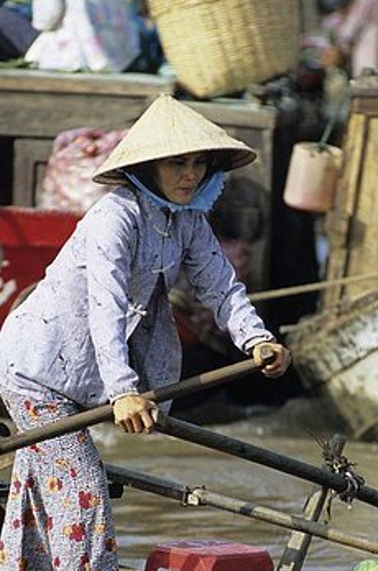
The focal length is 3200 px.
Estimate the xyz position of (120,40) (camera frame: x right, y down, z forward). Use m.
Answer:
(-0.40, -1.45, 18.93)

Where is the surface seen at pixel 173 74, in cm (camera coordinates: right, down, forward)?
(-9, -123, 1867)

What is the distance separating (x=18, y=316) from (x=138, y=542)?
3.99 meters

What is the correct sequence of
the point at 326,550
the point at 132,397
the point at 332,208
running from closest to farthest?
the point at 132,397 < the point at 326,550 < the point at 332,208

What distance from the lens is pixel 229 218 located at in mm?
18165

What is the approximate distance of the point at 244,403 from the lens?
1936 cm

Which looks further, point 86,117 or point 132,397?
point 86,117

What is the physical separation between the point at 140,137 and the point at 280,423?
8.78m

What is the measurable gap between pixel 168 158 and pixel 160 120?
121 millimetres

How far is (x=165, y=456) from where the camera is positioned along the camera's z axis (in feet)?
55.3

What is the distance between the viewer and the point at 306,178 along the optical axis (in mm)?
17437

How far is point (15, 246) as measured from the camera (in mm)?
17326

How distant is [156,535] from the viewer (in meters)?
13.9

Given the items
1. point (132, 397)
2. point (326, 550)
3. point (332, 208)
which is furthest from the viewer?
point (332, 208)

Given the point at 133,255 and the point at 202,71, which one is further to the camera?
the point at 202,71

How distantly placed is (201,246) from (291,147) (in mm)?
9766

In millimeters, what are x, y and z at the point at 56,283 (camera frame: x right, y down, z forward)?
(-400, -5, 9680)

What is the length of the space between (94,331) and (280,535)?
507 cm

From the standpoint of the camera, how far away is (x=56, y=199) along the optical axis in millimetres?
17750

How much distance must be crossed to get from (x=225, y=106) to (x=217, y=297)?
26.7 ft

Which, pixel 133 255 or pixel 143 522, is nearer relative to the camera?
pixel 133 255

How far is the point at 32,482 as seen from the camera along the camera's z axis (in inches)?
389

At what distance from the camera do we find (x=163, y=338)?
986 cm
